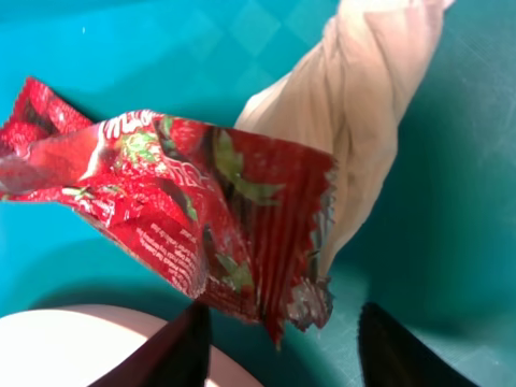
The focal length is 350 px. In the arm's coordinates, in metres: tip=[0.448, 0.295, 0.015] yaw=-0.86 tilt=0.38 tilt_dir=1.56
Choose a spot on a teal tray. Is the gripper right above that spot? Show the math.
Teal tray: at (487, 251)
Spot straight below the gripper: (298, 291)
Error right in the picture: about 0.051 m
Error up in the picture: about 0.019 m
Picture right, in the arm's axes = (cos(yaw), sin(yaw)) = (cos(-0.86), sin(-0.86)) = (0.652, -0.758)
Picture up, in the arm's axes = (-sin(yaw), cos(yaw)) = (0.758, 0.652)
Move = error right * picture right + error up * picture up = 0.051 * (0.652, -0.758) + 0.019 * (0.758, 0.652) = (0.048, -0.026) m
New position = tip + move = (0.448, 0.295) + (0.048, -0.026) = (0.496, 0.269) m
Distance to move = sqrt(0.048^2 + (-0.026)^2) = 0.055 m
Lined up (within 0.02 m)? 0.055 >= 0.02, so no
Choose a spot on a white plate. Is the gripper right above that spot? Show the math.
White plate: at (47, 347)
Spot straight below the gripper: (298, 291)
Error right in the picture: about -0.093 m
Error up in the picture: about -0.030 m
Picture right, in the arm's axes = (cos(yaw), sin(yaw)) = (cos(-0.86), sin(-0.86)) = (0.652, -0.758)
Picture up, in the arm's axes = (-sin(yaw), cos(yaw)) = (0.758, 0.652)
Move = error right * picture right + error up * picture up = -0.093 * (0.652, -0.758) + (-0.030) * (0.758, 0.652) = (-0.083, 0.051) m
New position = tip + move = (0.448, 0.295) + (-0.083, 0.051) = (0.365, 0.346) m
Distance to move = sqrt((-0.083)^2 + 0.051^2) = 0.097 m
Lined up (within 0.02 m)? 0.097 >= 0.02, so no
